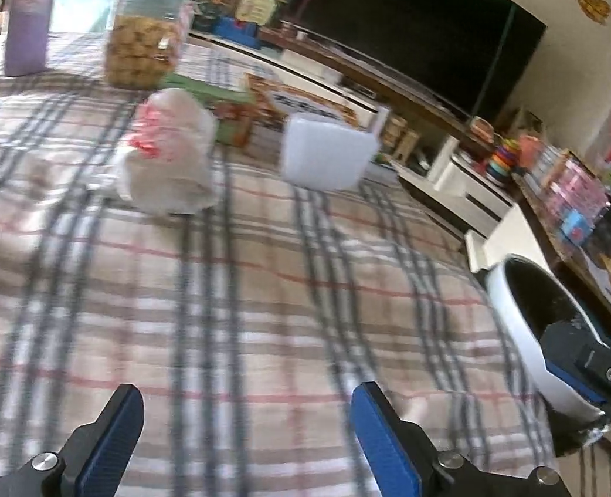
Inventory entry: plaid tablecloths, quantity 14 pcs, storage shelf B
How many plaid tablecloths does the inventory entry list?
14 pcs
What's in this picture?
A gripper's fingers reach over a plaid-covered surface holding a crumpled white bag, a white container, a jar and some packages, with a dark screen behind.
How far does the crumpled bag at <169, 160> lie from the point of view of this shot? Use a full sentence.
The crumpled bag at <169, 160> sits 19.2 cm from the camera.
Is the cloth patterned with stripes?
Yes, it has a striped plaid pattern.
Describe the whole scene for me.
The view looks across a surface covered in a beige plaid cloth with dark and red stripes, with gripper fingers at the bottom edge. Toward the far side are a crumpled white bag with red marks, a white container, a clear jar of tan pieces and some colourful packages. Behind them is a large dark screen on a wooden-topped unit, with assorted colourful items to the right.
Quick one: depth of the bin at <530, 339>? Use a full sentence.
Along the camera's viewing axis, the bin at <530, 339> is 24.7 cm out.
